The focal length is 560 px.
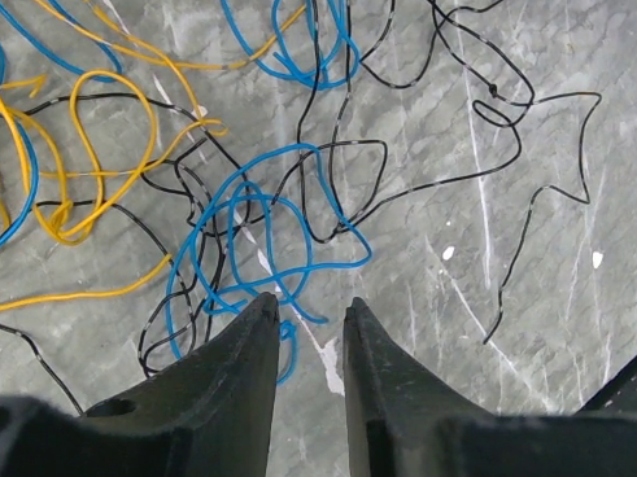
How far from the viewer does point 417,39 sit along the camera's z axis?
27.8cm

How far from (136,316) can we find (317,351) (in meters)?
0.08

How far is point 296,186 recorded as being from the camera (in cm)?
25.9

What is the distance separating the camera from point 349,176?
0.881 ft

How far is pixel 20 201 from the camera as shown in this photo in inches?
8.63

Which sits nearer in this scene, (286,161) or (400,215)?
(286,161)

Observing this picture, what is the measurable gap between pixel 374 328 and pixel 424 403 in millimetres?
38

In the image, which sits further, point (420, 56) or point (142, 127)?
point (420, 56)

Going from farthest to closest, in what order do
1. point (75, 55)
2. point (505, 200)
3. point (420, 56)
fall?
point (505, 200)
point (420, 56)
point (75, 55)

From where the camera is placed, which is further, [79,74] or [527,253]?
[527,253]

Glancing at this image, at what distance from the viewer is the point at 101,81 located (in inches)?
8.93

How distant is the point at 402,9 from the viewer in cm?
27.4

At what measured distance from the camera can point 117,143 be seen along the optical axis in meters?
0.23

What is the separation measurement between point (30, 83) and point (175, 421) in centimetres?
19.3

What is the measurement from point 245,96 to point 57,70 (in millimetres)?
75

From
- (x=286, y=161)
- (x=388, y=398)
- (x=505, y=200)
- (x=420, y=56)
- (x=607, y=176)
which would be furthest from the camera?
(x=607, y=176)

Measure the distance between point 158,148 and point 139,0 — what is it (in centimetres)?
6.0

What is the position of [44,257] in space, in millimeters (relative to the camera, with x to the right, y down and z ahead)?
(-108, 7, 223)

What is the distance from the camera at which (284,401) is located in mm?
263

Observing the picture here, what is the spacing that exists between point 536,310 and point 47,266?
251 mm

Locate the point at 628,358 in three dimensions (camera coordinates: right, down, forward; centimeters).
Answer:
(19.5, 7.6, 34.4)

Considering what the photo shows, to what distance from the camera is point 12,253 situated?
21.9cm

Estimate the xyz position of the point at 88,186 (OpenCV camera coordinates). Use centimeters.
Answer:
(-9.2, -2.1, 22.7)
